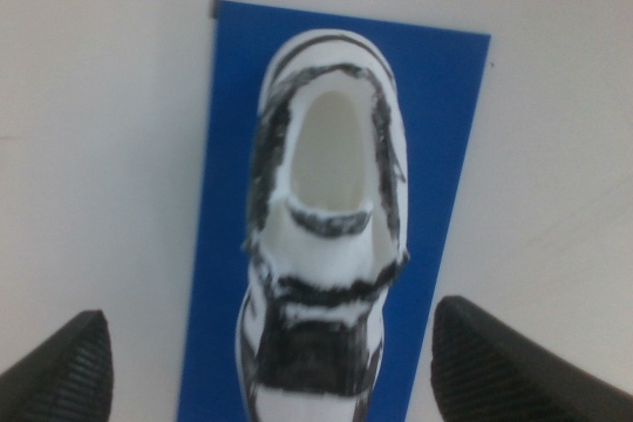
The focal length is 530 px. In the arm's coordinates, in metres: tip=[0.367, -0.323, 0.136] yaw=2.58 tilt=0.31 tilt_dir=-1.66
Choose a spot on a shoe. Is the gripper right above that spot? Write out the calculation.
Shoe: at (322, 211)
Going straight down, the gripper lands at: (292, 302)
Offset right in the picture ≈ 0.009 m
Offset up in the picture ≈ 0.026 m
Picture right, in the arm's axes = (cos(yaw), sin(yaw)) = (cos(2.58), sin(2.58)) = (-0.846, 0.533)
Picture up, in the arm's axes = (-sin(yaw), cos(yaw)) = (-0.533, -0.846)
Move = offset right × picture right + offset up × picture up = 0.009 × (-0.846, 0.533) + 0.026 × (-0.533, -0.846) = (-0.021, -0.017) m
New position = tip + move = (0.367, -0.323) + (-0.021, -0.017) = (0.346, -0.340) m
Distance to move = √((-0.021)² + (-0.017)²) = 0.027 m
Lined up (within 0.02 m)? 0.027 ≥ 0.02, so no
